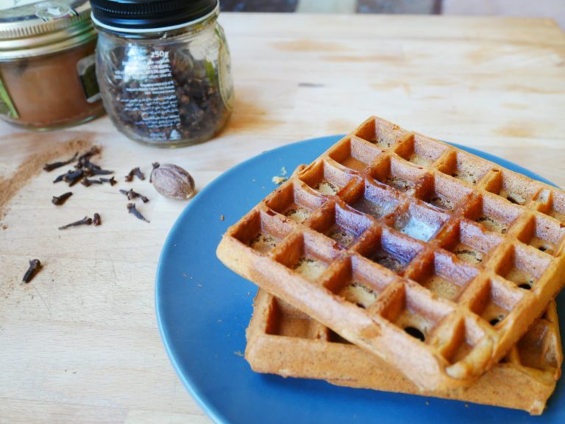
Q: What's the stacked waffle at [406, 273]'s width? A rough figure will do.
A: Side to side, the width of the stacked waffle at [406, 273] is about 10cm.
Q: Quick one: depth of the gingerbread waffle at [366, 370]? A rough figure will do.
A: The camera sees the gingerbread waffle at [366, 370] at a depth of 30cm.
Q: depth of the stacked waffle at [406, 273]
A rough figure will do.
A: The scene depth at the stacked waffle at [406, 273] is 30cm.
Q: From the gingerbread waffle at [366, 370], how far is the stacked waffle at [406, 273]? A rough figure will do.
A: The actual distance between the gingerbread waffle at [366, 370] and the stacked waffle at [406, 273] is close to 4cm.
